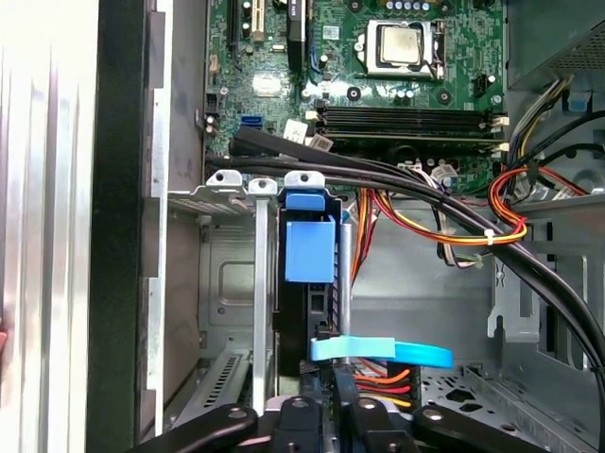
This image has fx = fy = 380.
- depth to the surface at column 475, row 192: 12.1 inches.
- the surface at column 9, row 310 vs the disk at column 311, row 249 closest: The disk at column 311, row 249.
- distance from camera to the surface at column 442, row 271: 12.6 inches.
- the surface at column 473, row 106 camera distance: 12.1 inches.
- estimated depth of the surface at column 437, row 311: 12.5 inches.
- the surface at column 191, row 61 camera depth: 10.4 inches.
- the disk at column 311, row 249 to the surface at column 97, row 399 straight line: 4.0 inches.
